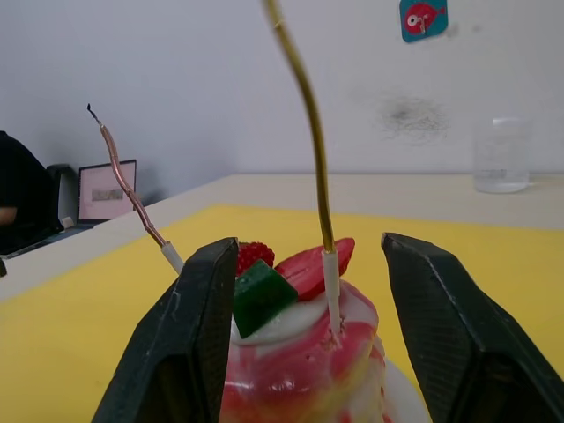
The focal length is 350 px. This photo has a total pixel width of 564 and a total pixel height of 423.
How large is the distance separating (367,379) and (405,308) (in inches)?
1.14

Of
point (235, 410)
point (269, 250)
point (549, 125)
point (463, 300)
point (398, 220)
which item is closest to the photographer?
point (463, 300)

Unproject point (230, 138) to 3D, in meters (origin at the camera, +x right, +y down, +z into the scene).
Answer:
(-0.138, -0.188, 0.918)

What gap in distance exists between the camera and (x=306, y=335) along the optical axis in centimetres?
11.2

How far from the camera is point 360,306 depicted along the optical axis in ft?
0.409

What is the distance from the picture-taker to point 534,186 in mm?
467

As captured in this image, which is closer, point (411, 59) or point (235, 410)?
point (235, 410)

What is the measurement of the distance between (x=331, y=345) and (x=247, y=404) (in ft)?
0.103

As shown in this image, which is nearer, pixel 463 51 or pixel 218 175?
pixel 463 51

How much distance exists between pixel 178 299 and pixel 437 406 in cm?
6.4

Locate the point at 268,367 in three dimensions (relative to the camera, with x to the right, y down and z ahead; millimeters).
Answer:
(-4, 49, 107)

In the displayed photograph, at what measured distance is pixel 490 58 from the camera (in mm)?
519

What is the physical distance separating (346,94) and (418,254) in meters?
0.643

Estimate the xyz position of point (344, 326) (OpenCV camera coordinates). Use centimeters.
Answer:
(2.1, 4.0, 11.6)

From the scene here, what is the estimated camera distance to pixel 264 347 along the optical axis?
0.363 feet

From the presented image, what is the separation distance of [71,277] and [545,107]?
0.674 m

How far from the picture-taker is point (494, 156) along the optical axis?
47.2cm

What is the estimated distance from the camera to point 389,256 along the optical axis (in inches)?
4.58

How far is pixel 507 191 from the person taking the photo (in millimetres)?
460

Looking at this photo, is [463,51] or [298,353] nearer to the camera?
[298,353]

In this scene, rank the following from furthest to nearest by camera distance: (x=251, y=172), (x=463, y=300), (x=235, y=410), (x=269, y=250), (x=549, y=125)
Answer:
1. (x=251, y=172)
2. (x=549, y=125)
3. (x=269, y=250)
4. (x=235, y=410)
5. (x=463, y=300)

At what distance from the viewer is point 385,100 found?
0.635m

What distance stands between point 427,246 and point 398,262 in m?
0.016
